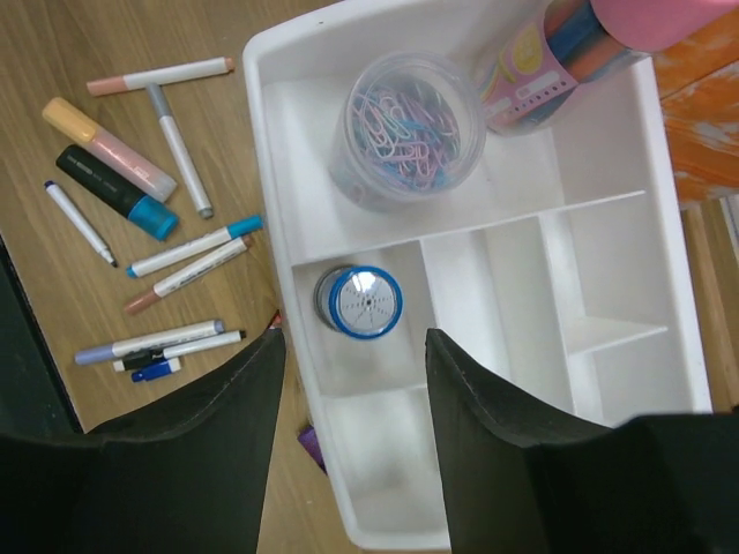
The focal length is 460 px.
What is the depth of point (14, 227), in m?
0.38
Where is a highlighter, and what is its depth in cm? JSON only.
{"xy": [60, 112], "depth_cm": 36.9}
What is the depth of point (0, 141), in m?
0.38
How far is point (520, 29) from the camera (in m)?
0.19
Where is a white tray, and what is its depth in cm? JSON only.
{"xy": [547, 264], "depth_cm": 19.3}
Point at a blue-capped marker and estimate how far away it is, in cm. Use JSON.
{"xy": [163, 368], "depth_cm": 39.2}
